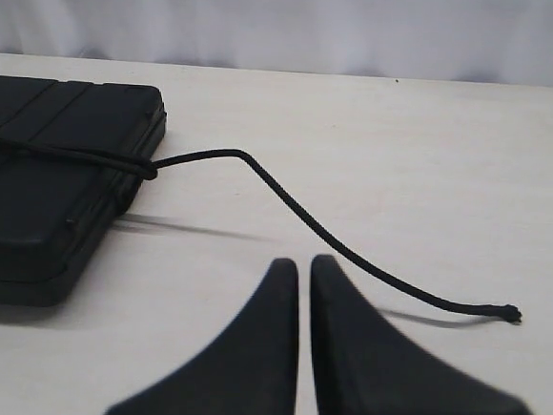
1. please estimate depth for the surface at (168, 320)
Approximately 33.4 cm
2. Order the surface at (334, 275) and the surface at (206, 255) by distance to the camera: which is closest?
The surface at (334, 275)
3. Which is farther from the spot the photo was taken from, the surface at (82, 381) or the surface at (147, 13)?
The surface at (147, 13)
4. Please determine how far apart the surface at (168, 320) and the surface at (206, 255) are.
Approximately 6.7 cm
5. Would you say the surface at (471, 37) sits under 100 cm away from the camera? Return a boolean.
True
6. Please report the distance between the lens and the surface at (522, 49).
Approximately 66.8 cm
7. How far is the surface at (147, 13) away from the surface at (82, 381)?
Approximately 53.8 cm
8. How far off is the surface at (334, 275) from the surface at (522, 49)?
Approximately 70.4 cm
